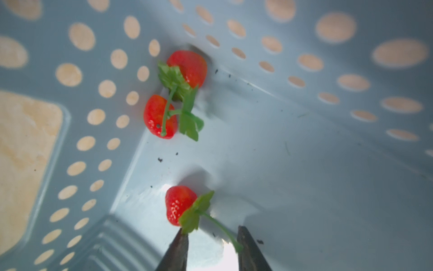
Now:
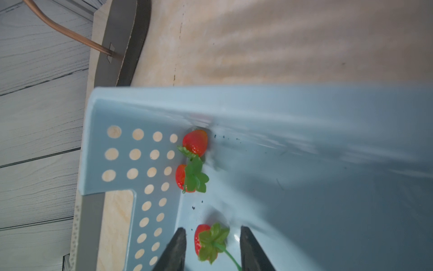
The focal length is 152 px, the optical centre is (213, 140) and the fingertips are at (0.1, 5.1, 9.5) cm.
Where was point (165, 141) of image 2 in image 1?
[142, 45]
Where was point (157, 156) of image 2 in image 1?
[123, 65]
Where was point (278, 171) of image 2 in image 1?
[290, 135]
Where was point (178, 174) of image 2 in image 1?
[153, 108]
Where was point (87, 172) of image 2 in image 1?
out of view
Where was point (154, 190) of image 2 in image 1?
[104, 120]
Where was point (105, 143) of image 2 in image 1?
out of view
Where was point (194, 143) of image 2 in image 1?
[190, 67]
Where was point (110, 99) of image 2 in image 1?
out of view
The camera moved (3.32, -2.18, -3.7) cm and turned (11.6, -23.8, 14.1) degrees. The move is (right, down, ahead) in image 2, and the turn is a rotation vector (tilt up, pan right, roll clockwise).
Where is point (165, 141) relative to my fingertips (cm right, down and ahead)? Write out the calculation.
Same point in image 1: (142, 45)
Lens distortion: small, but non-square pixels can throw off triangulation
Estimated depth ≈ 13.0 cm
Right of the camera = (x − centre x) × depth ÷ focal length = (165 − 213) × 13.0 ÷ 152 = -4.1 cm
Down from the camera = (y − centre y) × depth ÷ focal length = (141 − 140) × 13.0 ÷ 152 = 0.1 cm
Offset = (right, down, depth) − fingertips = (-4.1, 0.1, 13.0) − (0.1, 5.1, 9.5) = (-4.2, -5.0, 3.5) cm
Is that point where the fingertips would close? no
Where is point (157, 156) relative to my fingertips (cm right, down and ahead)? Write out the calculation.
Same point in image 1: (123, 65)
Lens distortion: small, but non-square pixels can throw off triangulation
Estimated depth ≈ 12.8 cm
Right of the camera = (x − centre x) × depth ÷ focal length = (157 − 213) × 12.8 ÷ 152 = -4.7 cm
Down from the camera = (y − centre y) × depth ÷ focal length = (156 − 140) × 12.8 ÷ 152 = 1.3 cm
Offset = (right, down, depth) − fingertips = (-4.7, 1.3, 12.8) − (0.1, 5.1, 9.5) = (-4.8, -3.8, 3.3) cm
Is that point where the fingertips would close? no
